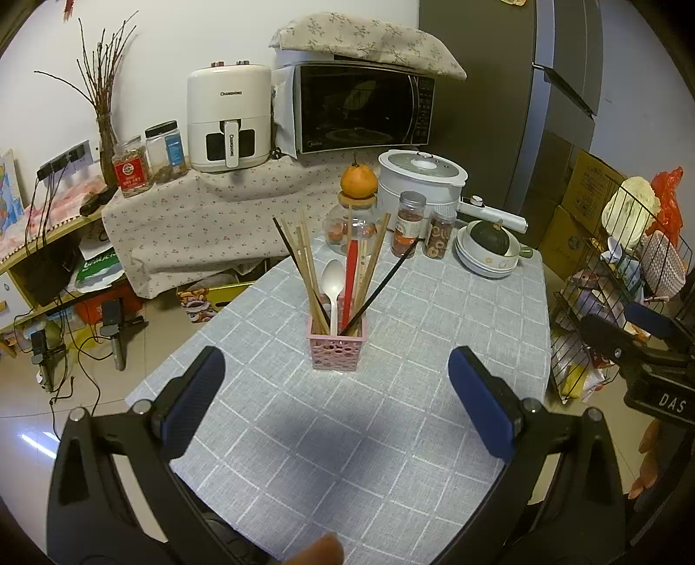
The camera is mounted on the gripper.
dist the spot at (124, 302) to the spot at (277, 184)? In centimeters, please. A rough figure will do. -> 65 cm.
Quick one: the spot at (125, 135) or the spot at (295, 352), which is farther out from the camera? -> The spot at (125, 135).
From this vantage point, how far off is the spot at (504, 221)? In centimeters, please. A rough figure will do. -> 60 cm.
